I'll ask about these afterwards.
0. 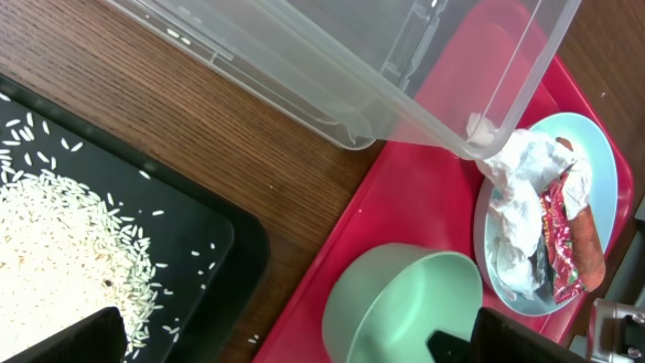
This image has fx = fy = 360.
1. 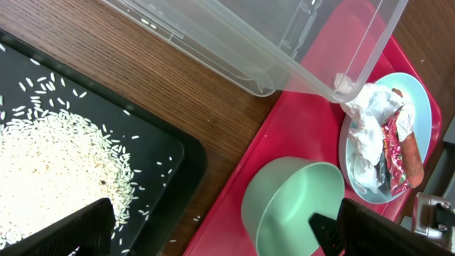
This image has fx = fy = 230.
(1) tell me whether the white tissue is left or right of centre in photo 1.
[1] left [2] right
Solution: [2]
